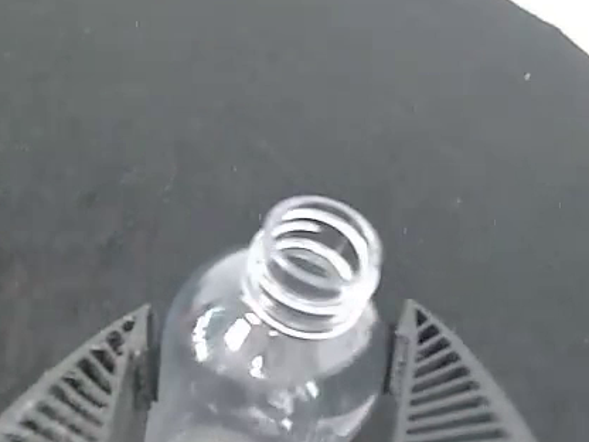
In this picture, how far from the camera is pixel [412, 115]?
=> 30.4 centimetres.
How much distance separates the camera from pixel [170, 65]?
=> 29.0 centimetres.
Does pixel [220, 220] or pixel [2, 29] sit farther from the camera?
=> Pixel [2, 29].
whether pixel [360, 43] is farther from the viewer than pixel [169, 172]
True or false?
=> True.
